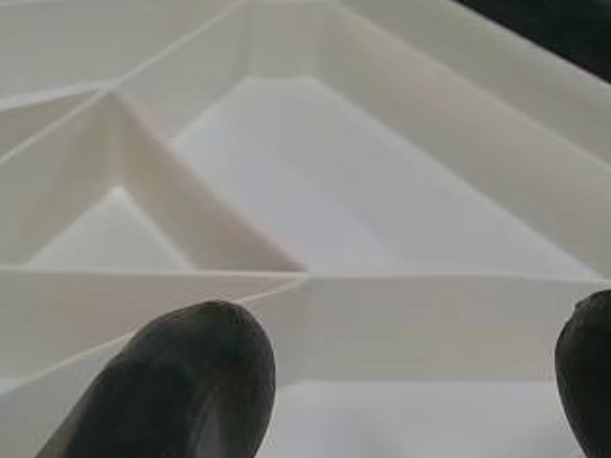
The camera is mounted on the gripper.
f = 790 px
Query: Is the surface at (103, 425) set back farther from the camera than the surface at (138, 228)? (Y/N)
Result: N
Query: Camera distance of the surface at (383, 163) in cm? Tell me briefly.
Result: Looks like 28.1 centimeters.
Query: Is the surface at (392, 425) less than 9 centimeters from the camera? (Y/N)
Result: N
